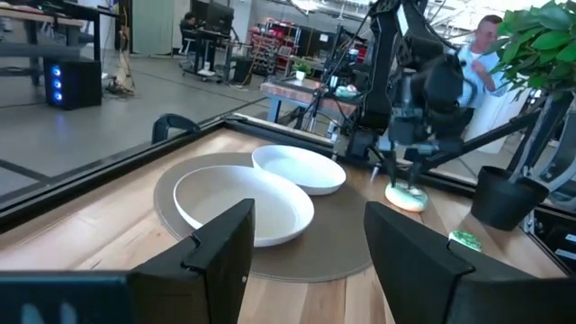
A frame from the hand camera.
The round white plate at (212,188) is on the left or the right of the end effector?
Relative to the end effector, the round white plate at (212,188) falls on the left.
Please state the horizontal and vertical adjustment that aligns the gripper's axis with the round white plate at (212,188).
The sideways and vertical offset from the gripper's axis to the round white plate at (212,188) is 13.3 cm left and 13.6 cm down.
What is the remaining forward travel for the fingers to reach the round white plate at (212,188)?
In the gripper's forward direction, the gap from the tips to the round white plate at (212,188) measures 32.0 cm.
